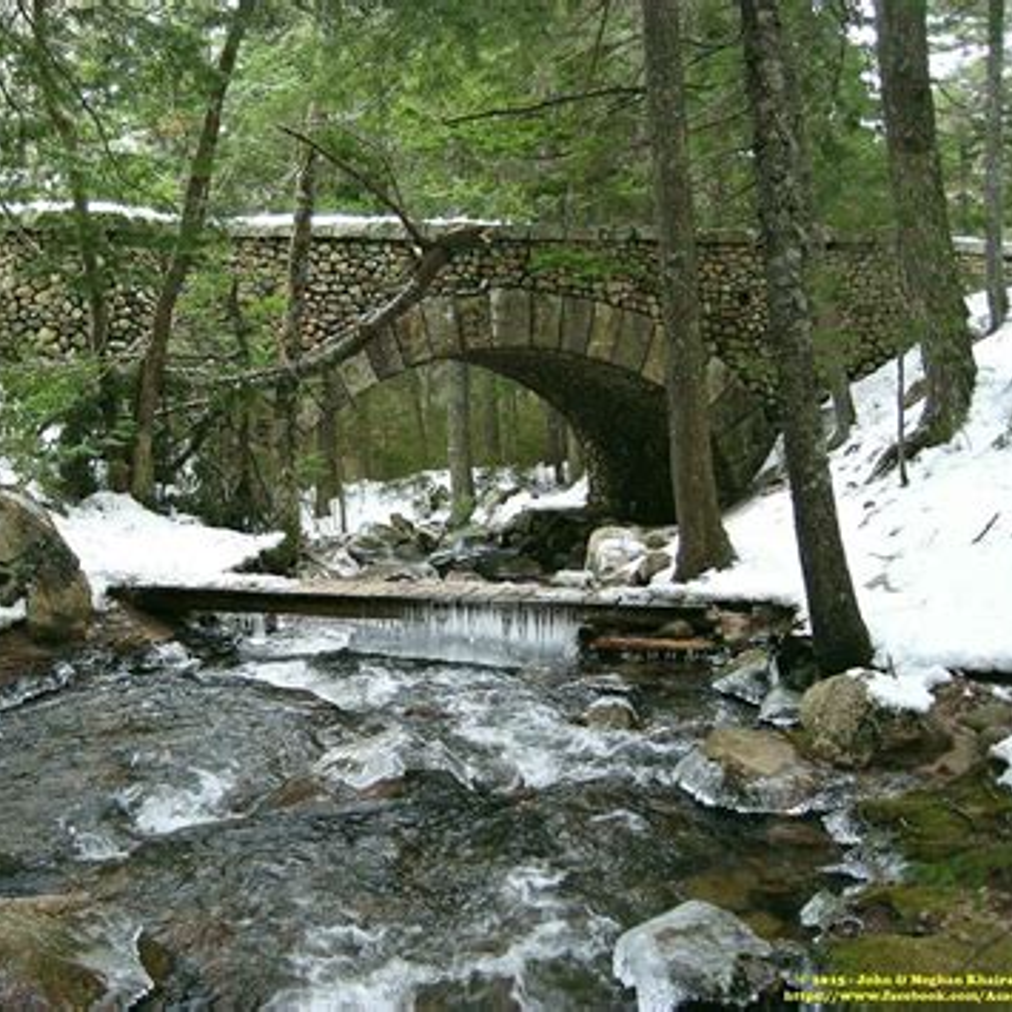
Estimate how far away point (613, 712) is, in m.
5.992
